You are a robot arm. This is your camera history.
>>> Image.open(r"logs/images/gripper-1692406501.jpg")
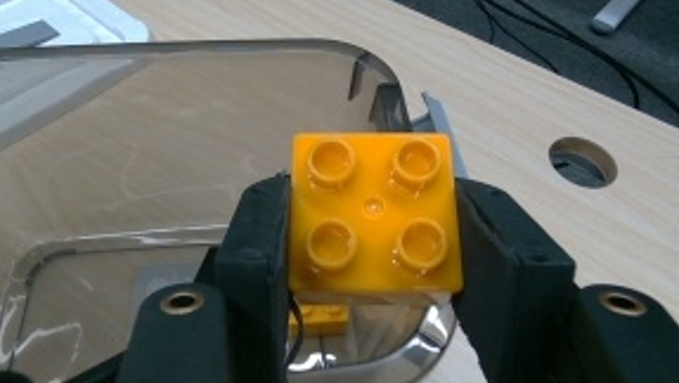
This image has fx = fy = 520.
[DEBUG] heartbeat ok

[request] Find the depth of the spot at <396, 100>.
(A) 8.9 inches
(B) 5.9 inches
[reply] (A) 8.9 inches
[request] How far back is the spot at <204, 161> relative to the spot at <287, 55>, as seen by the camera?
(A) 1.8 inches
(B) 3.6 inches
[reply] (A) 1.8 inches
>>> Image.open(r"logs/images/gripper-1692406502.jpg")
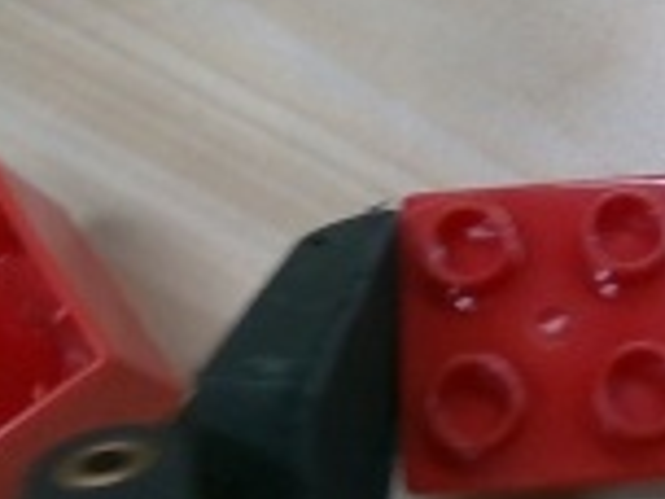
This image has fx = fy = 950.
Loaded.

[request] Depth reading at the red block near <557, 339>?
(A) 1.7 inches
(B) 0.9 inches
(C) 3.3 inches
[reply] (C) 3.3 inches
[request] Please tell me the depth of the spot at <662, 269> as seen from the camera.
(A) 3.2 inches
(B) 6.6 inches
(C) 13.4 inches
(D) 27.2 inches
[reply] (A) 3.2 inches
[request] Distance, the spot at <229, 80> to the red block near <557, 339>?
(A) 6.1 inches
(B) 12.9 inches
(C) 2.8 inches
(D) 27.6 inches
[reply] (C) 2.8 inches
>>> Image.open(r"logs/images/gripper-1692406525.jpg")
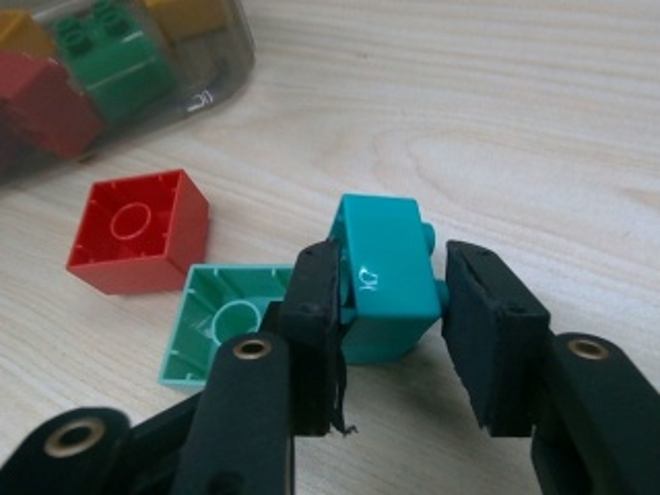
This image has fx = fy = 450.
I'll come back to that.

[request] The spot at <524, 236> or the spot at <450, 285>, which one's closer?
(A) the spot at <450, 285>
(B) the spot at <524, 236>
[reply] (A) the spot at <450, 285>
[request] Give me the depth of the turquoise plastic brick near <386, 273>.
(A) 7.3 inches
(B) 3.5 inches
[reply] (B) 3.5 inches
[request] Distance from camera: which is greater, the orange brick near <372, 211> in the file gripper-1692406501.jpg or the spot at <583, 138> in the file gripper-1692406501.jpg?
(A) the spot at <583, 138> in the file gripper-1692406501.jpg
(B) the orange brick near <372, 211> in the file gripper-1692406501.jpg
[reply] (A) the spot at <583, 138> in the file gripper-1692406501.jpg
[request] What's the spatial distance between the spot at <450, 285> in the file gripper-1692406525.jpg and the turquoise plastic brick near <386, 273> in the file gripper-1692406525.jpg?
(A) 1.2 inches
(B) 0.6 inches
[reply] (B) 0.6 inches
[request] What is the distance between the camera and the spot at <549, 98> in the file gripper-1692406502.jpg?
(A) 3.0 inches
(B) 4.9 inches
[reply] (B) 4.9 inches
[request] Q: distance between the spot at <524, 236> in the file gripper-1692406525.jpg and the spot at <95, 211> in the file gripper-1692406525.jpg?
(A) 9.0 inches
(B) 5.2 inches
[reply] (B) 5.2 inches
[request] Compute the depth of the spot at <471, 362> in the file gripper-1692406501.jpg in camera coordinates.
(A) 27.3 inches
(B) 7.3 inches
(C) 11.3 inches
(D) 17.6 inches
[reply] (C) 11.3 inches
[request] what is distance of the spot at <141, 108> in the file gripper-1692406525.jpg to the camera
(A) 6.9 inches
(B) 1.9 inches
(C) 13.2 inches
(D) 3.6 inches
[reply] (A) 6.9 inches
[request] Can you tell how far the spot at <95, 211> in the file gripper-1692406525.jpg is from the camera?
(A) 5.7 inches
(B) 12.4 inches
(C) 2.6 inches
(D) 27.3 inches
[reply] (A) 5.7 inches
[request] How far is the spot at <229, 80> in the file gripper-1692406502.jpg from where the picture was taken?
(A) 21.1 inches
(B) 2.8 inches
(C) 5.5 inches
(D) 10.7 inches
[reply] (C) 5.5 inches
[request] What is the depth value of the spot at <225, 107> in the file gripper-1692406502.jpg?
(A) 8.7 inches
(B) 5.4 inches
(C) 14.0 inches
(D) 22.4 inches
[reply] (B) 5.4 inches
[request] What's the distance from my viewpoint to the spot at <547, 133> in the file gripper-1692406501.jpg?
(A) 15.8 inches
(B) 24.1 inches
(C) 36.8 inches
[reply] (A) 15.8 inches
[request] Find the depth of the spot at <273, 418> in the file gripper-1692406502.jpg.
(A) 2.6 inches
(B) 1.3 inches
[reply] (A) 2.6 inches
